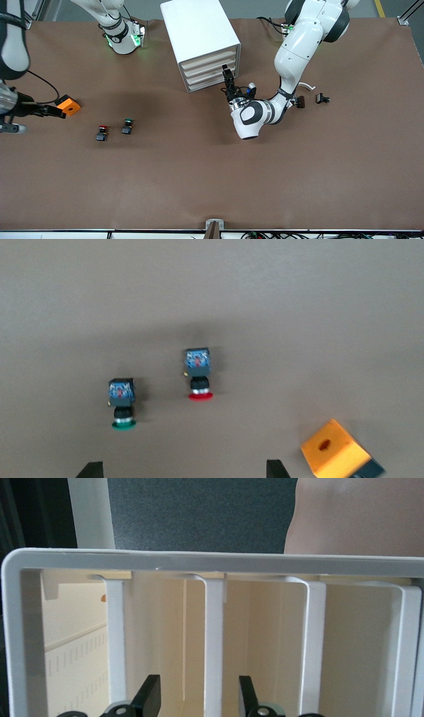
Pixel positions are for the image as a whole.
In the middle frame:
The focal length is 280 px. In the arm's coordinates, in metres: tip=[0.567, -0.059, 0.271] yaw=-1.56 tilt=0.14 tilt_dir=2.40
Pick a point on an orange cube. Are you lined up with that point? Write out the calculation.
Orange cube: at (334, 452)
Where the gripper would land: (212, 364)
Error right in the image ≈ 0.173 m
Error up in the image ≈ -0.110 m
Image right, in the arm's axes = (cos(yaw), sin(yaw)) = (cos(-1.56), sin(-1.56)) = (0.011, -1.000)
Image up, in the arm's axes = (-sin(yaw), cos(yaw)) = (1.000, 0.011)
Move = error right · image right + error up · image up = 0.173 · (0.011, -1.000) + (-0.110) · (1.000, 0.011) = (-0.108, -0.174) m
Target = tip + move = (0.567, -0.059) + (-0.108, -0.174) = (0.459, -0.233) m
Distance to move = √((-0.108)² + (-0.174)²) = 0.205 m
Lined up (within 0.02 m)? 0.205 ≥ 0.02, so no
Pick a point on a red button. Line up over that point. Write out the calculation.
Red button: at (198, 375)
Where the gripper would land: (212, 364)
Error right in the image ≈ -0.020 m
Error up in the image ≈ -0.011 m
Image right, in the arm's axes = (cos(yaw), sin(yaw)) = (cos(-1.56), sin(-1.56)) = (0.011, -1.000)
Image up, in the arm's axes = (-sin(yaw), cos(yaw)) = (1.000, 0.011)
Move = error right · image right + error up · image up = -0.020 · (0.011, -1.000) + (-0.011) · (1.000, 0.011) = (-0.011, 0.020) m
Target = tip + move = (0.567, -0.059) + (-0.011, 0.020) = (0.556, -0.039) m
Distance to move = √((-0.011)² + 0.020²) = 0.023 m
Lined up before moving (within 0.02 m)? 0.023 ≥ 0.02, so no
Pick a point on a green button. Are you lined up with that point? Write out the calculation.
Green button: at (120, 403)
Where the gripper would land: (212, 364)
Error right in the image ≈ -0.141 m
Error up in the image ≈ -0.058 m
Image right, in the arm's axes = (cos(yaw), sin(yaw)) = (cos(-1.56), sin(-1.56)) = (0.011, -1.000)
Image up, in the arm's axes = (-sin(yaw), cos(yaw)) = (1.000, 0.011)
Move = error right · image right + error up · image up = -0.141 · (0.011, -1.000) + (-0.058) · (1.000, 0.011) = (-0.060, 0.140) m
Target = tip + move = (0.567, -0.059) + (-0.060, 0.140) = (0.507, 0.081) m
Distance to move = √((-0.060)² + 0.140²) = 0.152 m
Lined up (within 0.02 m)? 0.152 ≥ 0.02, so no
